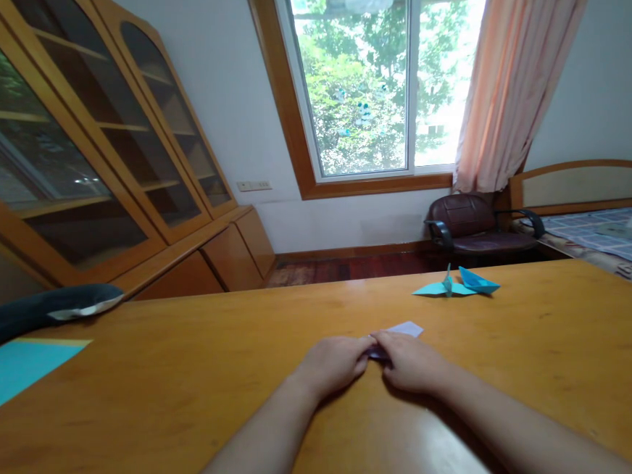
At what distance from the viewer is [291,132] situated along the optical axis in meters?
1.52

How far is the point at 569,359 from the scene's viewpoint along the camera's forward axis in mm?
305

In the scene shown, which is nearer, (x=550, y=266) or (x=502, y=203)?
(x=550, y=266)

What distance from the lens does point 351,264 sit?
6.174 feet

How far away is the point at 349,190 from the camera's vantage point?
173.9cm

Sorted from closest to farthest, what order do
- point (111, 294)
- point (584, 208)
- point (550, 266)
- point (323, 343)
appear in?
1. point (323, 343)
2. point (550, 266)
3. point (111, 294)
4. point (584, 208)

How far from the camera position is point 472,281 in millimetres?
497

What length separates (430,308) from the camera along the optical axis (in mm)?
471

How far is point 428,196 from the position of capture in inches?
66.62

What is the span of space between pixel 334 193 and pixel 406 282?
1342 millimetres

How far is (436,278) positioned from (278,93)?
1613 mm

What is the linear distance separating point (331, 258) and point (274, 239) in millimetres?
542

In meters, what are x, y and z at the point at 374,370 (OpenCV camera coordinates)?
(0.098, 0.295, 0.363)

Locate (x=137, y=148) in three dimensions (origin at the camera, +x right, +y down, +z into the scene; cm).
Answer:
(-115.9, -77.8, 170.7)

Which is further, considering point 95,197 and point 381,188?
point 381,188

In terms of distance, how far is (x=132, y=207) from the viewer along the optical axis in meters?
0.99

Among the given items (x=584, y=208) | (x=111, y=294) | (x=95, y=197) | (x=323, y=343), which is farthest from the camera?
(x=584, y=208)

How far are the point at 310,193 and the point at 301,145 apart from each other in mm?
419

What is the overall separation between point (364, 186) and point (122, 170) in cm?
134.0

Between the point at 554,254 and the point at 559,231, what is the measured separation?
0.659 ft

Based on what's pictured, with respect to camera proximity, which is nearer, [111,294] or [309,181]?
[111,294]

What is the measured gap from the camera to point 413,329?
1.381 feet

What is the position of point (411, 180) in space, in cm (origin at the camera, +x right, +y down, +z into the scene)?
(74.8, -58.4, 167.4)
